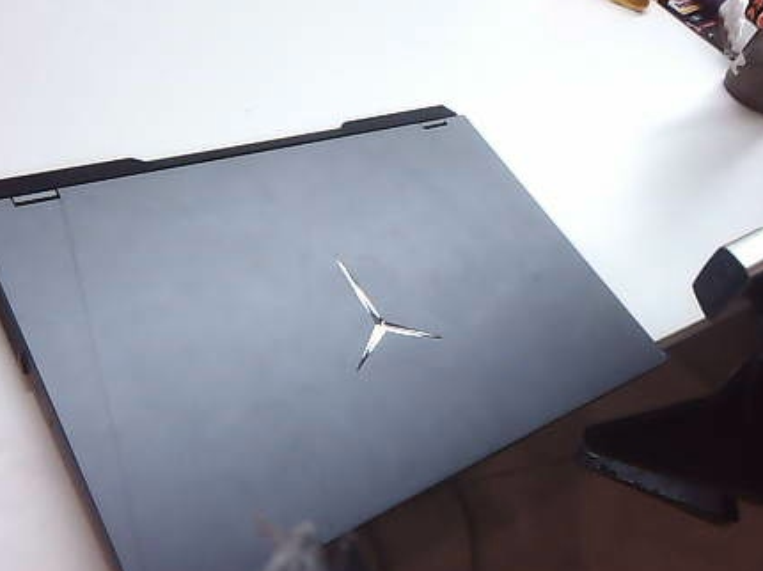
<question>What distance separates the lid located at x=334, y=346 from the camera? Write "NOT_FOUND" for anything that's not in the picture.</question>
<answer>45.8 cm</answer>
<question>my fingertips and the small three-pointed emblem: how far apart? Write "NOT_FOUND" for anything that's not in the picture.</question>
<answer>38.6 cm</answer>
